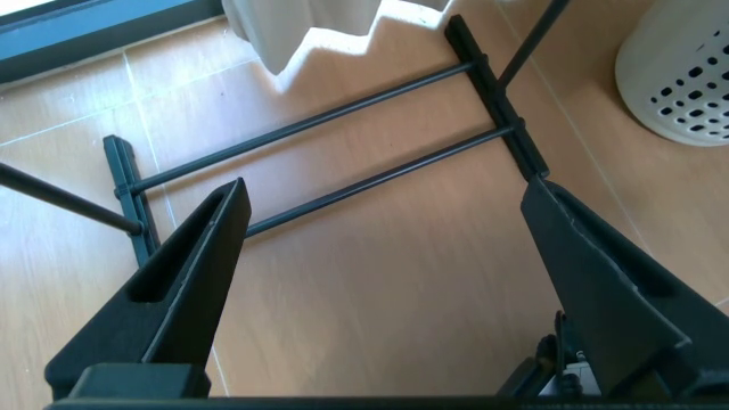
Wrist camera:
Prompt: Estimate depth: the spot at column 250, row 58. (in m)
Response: 0.80 meters

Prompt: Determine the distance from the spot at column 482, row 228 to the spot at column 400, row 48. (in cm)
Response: 43 centimeters

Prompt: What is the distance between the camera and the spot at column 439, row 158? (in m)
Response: 0.74 meters

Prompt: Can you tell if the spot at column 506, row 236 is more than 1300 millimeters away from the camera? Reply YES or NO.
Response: NO

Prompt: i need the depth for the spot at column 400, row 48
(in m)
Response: 0.82 meters

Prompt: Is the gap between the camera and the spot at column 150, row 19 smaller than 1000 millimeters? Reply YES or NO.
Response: YES

